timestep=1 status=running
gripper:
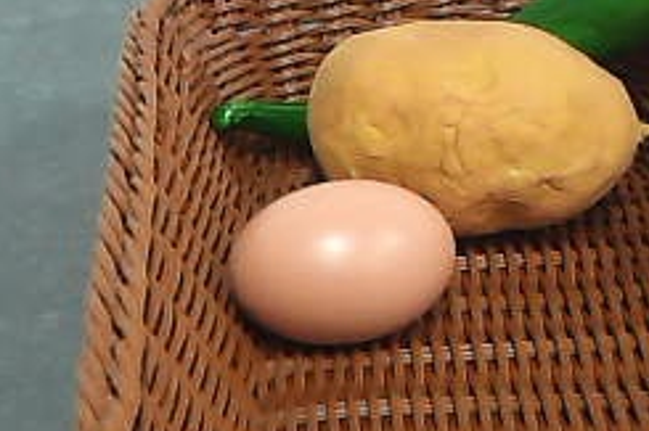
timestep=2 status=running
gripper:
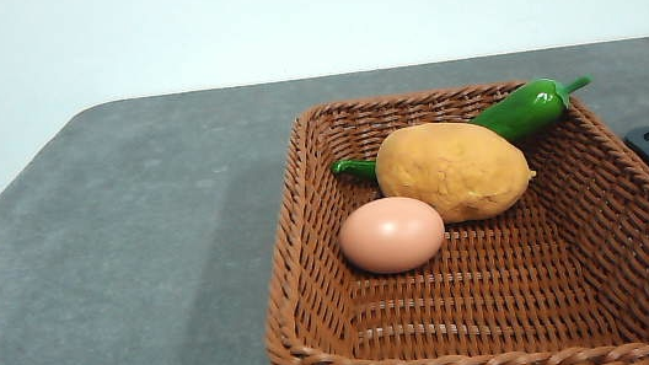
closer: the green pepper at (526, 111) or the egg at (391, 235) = the egg
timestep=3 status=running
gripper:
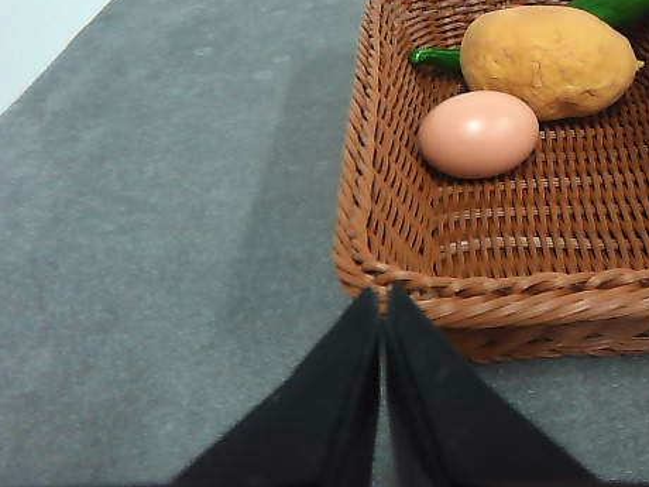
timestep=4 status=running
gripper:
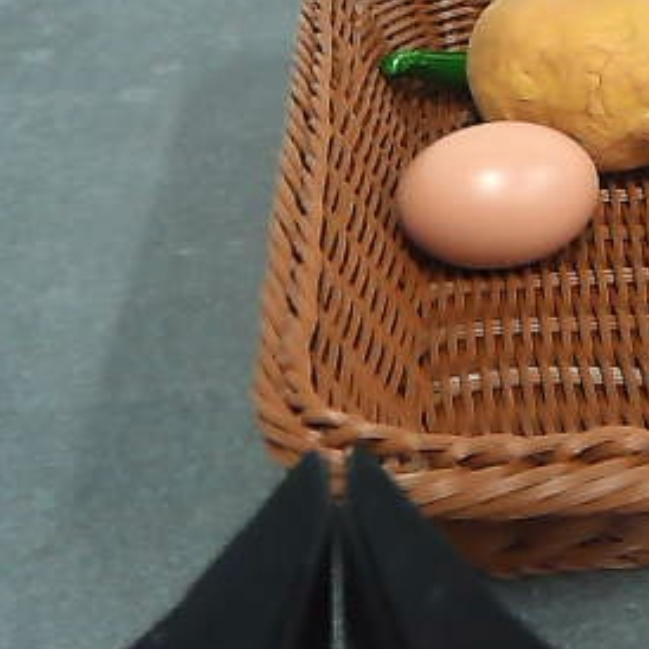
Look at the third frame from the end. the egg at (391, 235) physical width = 43 mm
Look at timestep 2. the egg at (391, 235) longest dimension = 60 mm
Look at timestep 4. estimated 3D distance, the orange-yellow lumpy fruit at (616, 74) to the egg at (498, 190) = 57 mm
